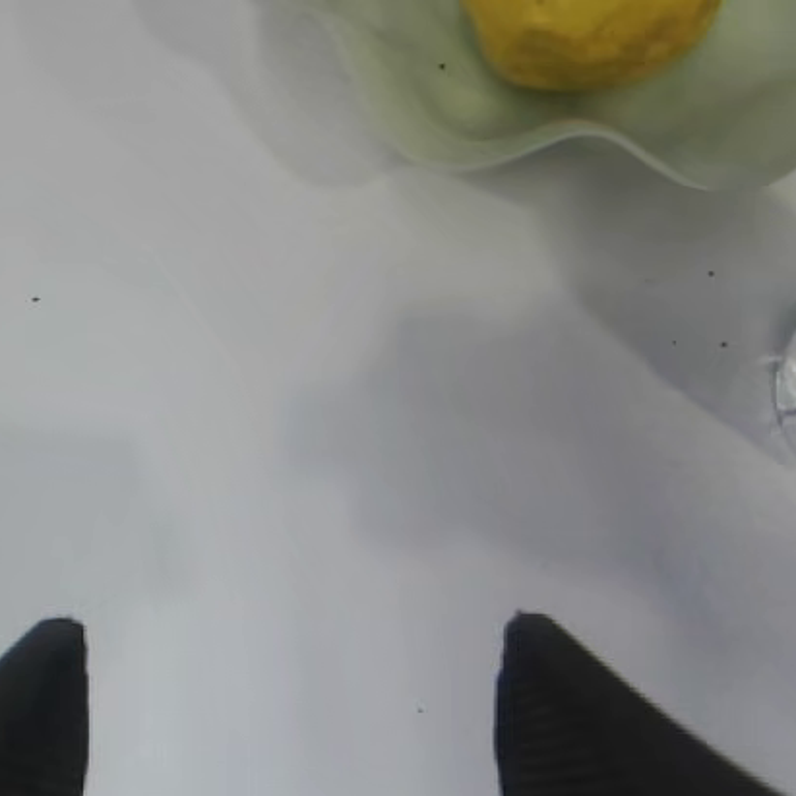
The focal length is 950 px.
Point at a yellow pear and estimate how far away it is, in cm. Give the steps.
Pixel: (541, 43)
Opposite edges: (481, 45), (694, 45)
Size in the image = 694 - 481 = 213 px
True size ~ 5.8 cm
Depth = focal length * true size / size in the image = 950 * 5.8 / 213 = 25.9 cm
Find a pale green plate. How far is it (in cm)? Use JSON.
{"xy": [731, 117], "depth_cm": 26.1}
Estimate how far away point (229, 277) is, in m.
0.280
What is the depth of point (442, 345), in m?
0.272
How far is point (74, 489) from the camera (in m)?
0.267
